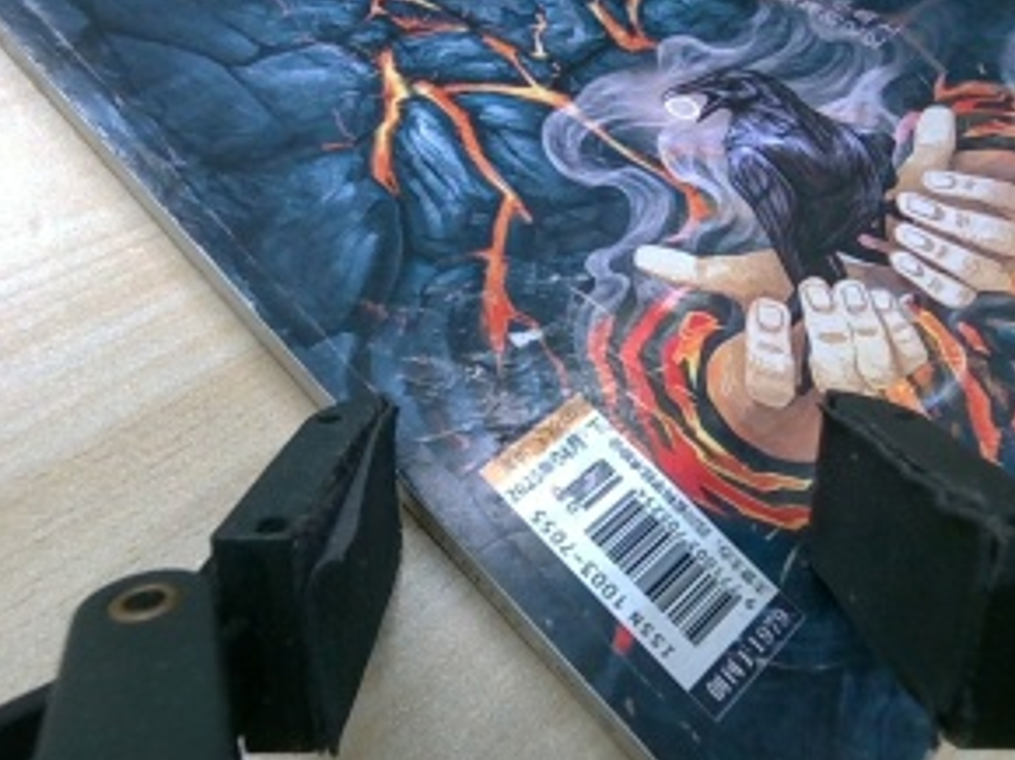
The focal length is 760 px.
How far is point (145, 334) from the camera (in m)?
0.124
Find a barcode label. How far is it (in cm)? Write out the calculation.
Pixel: (656, 562)
Edge pixels: (529, 436), (759, 666)
Apparent span = √((759 − 529)² + (666 − 436)²) = 325 px
Real span ≈ 3.9 cm
Depth = focal length × real span / apparent span = 760 × 3.9 / 325 = 9.1 cm
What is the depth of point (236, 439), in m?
0.117
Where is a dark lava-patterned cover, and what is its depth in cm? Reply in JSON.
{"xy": [418, 148], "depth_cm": 13.3}
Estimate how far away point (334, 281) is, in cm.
10.9
